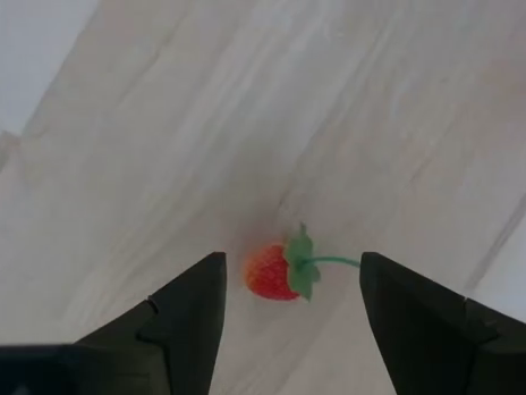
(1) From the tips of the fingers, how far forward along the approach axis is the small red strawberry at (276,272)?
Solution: That'd be 2.4 cm.
